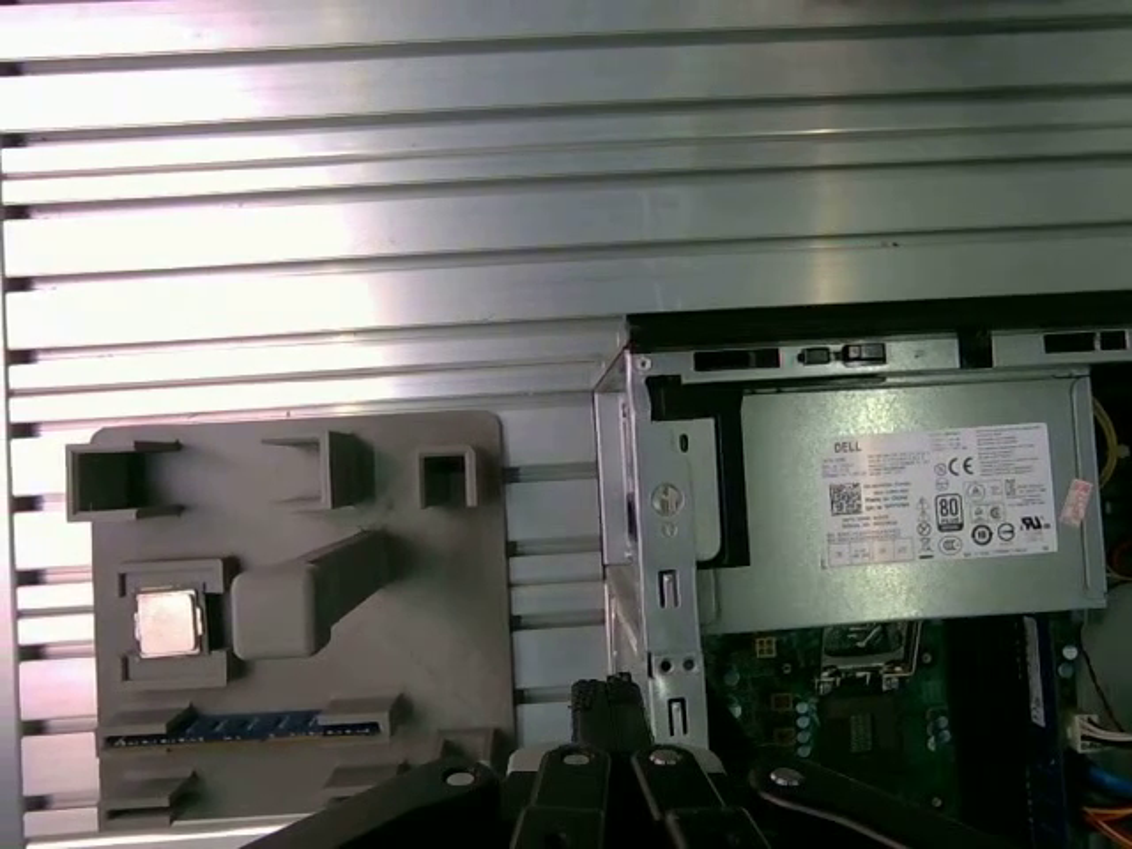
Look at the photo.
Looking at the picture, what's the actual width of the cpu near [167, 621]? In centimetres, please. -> 3.4 cm
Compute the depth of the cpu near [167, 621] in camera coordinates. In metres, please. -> 0.355 m
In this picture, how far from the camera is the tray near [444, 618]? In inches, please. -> 14.7 in
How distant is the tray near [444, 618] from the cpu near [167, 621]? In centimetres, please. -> 14.1 cm
